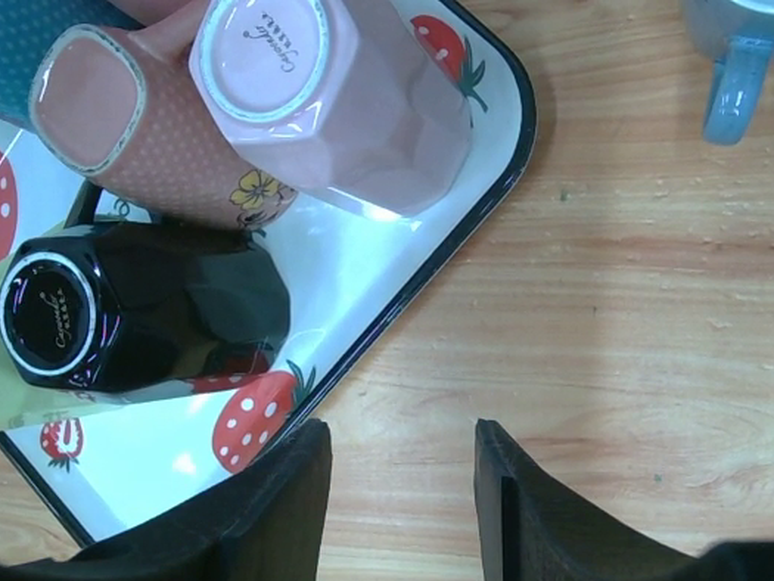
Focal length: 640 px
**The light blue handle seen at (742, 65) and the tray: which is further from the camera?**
the tray

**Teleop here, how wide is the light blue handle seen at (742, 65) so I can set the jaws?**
0.6 inches

